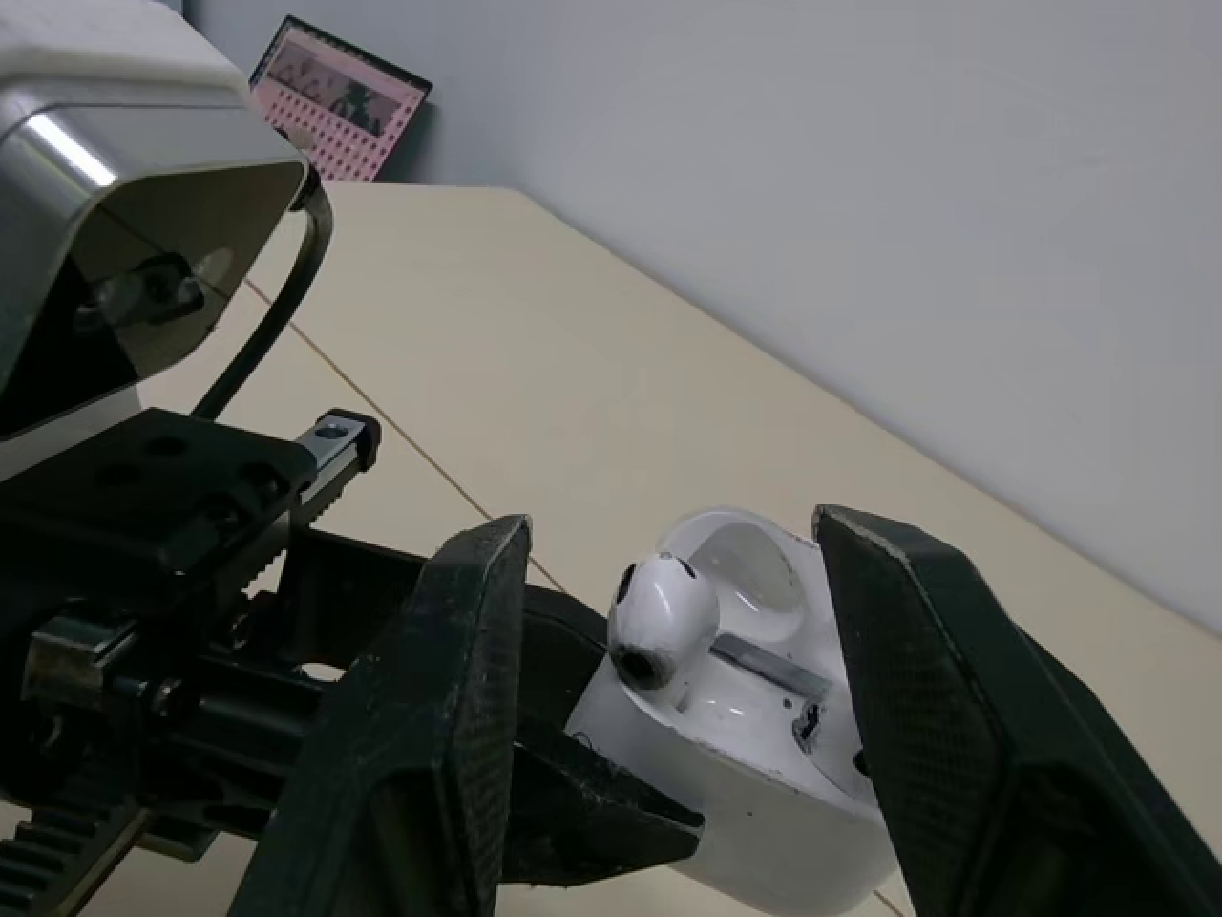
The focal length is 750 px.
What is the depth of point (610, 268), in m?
0.736
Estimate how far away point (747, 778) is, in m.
0.099
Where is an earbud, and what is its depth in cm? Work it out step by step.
Pixel: (663, 625)
Opposite edges: (630, 684), (689, 566)
Size in pixels = √((689 − 630)² + (684 − 566)²) = 132 px
Actual size ≈ 1.7 cm
Depth = focal length × actual size / size in pixels = 750 × 1.7 / 132 = 9.7 cm
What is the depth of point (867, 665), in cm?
8.4
